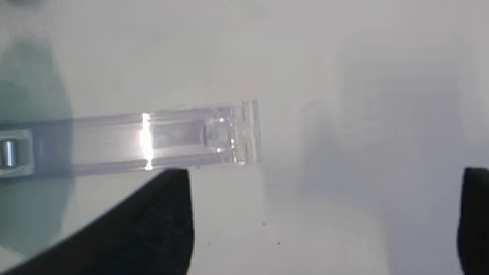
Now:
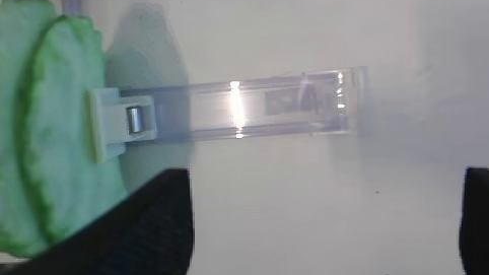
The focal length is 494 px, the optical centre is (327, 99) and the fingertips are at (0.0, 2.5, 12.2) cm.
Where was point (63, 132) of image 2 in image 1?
out of view
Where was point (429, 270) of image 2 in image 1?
out of view
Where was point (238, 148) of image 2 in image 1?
[123, 183]
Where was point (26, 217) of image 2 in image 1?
out of view
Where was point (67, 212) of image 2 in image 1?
out of view
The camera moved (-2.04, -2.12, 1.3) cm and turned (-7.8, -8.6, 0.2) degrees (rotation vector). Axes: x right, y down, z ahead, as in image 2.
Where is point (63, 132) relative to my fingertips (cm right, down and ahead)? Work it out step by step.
Same point in image 1: out of view, so can't triangulate
Estimated depth ~ 22.0 cm
Right of the camera ~ -11.6 cm
Down from the camera ~ 1.5 cm
Offset = (right, down, depth) - fingertips = (-11.6, 1.5, 22.0) - (0.0, 2.5, 12.2) = (-11.6, -1.0, 9.8) cm
If I closed now, would that point be between the fingertips? no
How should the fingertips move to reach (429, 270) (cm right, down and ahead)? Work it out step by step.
Same point in image 1: out of view, so can't triangulate
Estimated depth ~ 29.7 cm
Right of the camera = (x - centre x) * depth / focal length = (429 - 327) * 29.7 / 494 = 6.1 cm
Down from the camera = (y - centre y) * depth / focal length = (270 - 99) * 29.7 / 494 = 10.3 cm
Offset = (right, down, depth) - fingertips = (6.1, 10.3, 29.7) - (0.0, 2.5, 12.2) = (6.1, 7.8, 17.5) cm
If I closed now, would that point be between the fingertips? no
